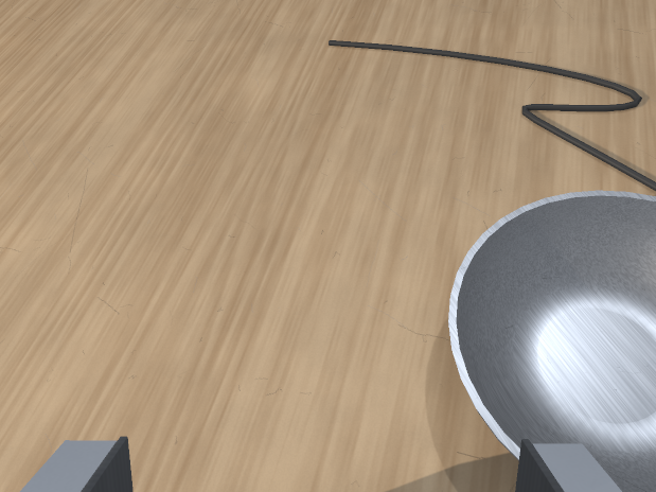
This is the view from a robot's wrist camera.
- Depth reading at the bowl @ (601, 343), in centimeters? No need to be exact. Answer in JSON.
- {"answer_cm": 20}
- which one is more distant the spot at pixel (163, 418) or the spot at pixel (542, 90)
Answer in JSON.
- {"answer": "spot at pixel (542, 90)"}
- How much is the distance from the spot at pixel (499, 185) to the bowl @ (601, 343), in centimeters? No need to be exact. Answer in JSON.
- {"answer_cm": 10}
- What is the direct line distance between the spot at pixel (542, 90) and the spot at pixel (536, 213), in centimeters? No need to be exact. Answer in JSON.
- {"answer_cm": 14}
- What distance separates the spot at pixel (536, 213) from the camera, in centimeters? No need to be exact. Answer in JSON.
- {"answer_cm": 21}
